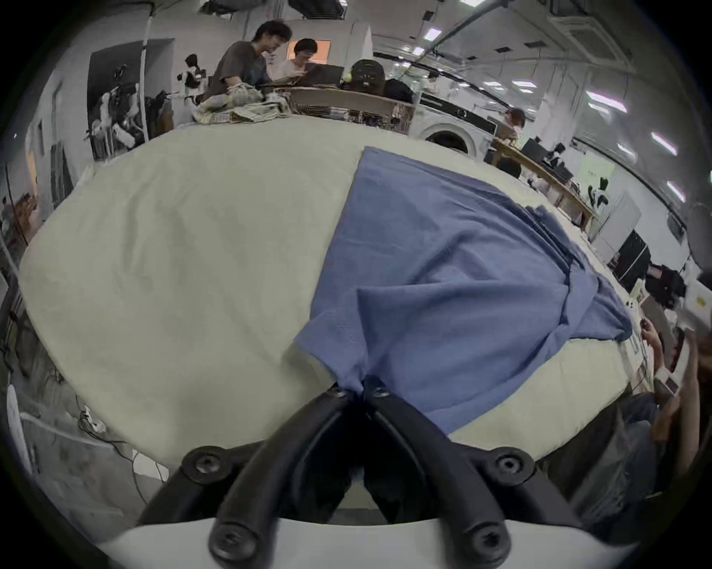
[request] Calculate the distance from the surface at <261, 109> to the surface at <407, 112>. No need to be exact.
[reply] about 1035 mm
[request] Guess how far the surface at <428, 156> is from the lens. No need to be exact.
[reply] about 454 mm
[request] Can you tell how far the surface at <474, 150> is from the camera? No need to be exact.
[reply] about 1130 mm
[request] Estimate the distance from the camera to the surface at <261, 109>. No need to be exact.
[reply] about 502 mm
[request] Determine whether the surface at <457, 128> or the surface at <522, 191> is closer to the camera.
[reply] the surface at <522, 191>
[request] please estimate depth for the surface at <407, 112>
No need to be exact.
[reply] about 1073 mm
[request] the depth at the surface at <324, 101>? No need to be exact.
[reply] about 1079 mm
